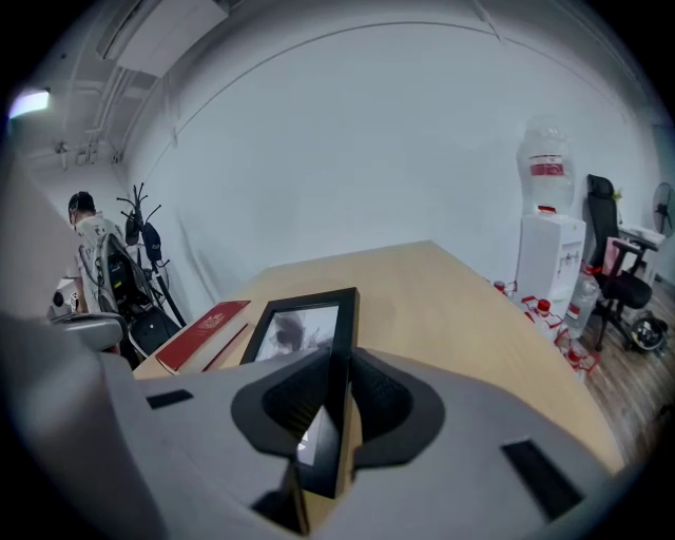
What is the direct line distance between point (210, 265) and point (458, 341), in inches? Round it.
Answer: 65 in
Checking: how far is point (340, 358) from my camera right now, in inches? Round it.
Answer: Close to 4 in.
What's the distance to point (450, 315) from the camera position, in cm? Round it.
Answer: I'd estimate 27 cm.
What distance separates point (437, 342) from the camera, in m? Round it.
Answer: Its depth is about 0.22 m.
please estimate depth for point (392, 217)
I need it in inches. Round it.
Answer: 31 in from the camera.
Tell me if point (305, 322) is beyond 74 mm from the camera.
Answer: yes
